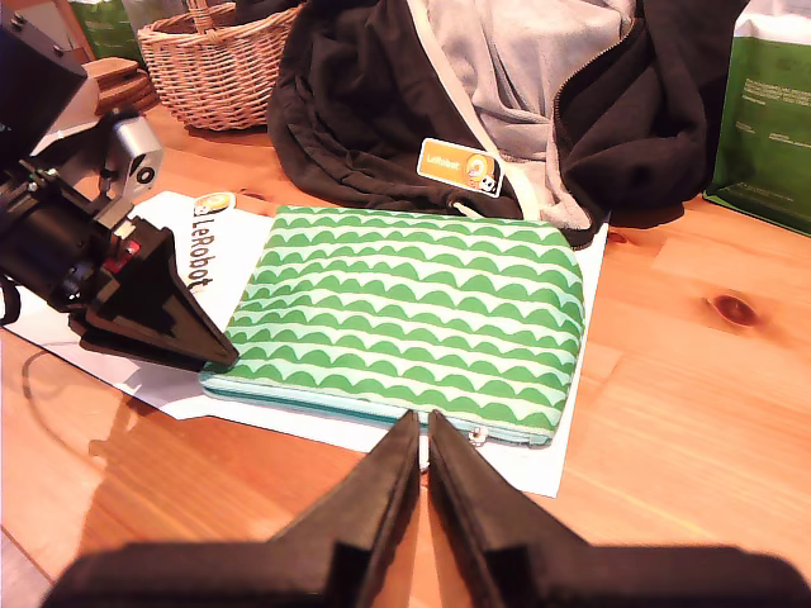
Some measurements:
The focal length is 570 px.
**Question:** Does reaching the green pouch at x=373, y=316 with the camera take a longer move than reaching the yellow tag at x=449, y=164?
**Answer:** no

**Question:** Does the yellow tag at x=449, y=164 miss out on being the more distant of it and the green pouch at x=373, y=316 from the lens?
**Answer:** no

